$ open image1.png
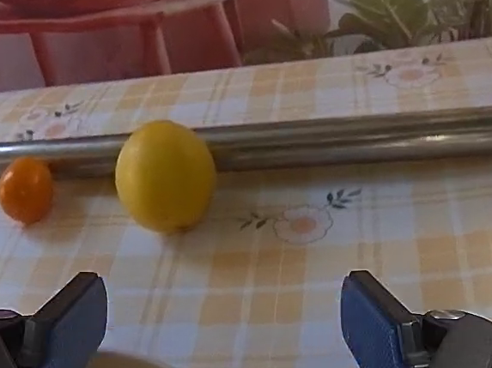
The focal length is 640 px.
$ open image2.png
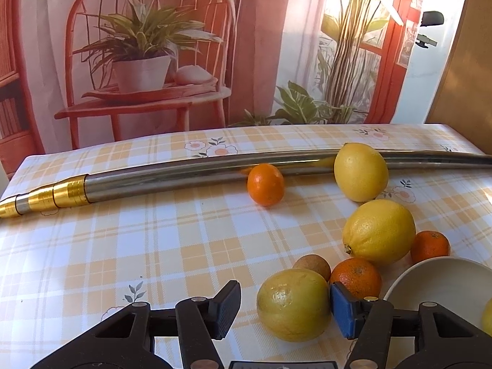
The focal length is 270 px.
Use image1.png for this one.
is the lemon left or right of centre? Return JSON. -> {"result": "left"}
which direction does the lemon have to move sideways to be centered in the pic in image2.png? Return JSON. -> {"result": "left"}
